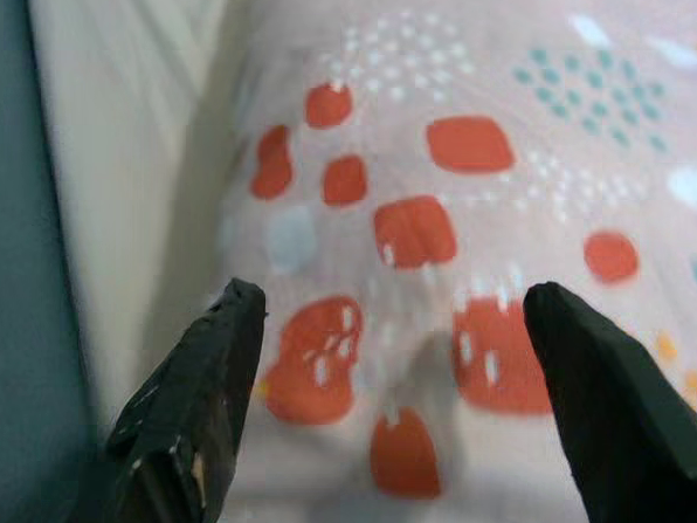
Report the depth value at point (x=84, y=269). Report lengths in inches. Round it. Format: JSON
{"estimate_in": 14}
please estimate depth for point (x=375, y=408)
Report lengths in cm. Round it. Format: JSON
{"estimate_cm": 14}
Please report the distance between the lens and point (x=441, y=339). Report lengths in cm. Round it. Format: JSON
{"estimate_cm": 14}
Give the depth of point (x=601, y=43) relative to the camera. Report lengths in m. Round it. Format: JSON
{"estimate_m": 0.22}
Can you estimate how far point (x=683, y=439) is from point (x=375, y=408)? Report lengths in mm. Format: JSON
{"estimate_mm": 84}
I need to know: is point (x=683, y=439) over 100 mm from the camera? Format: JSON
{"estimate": false}
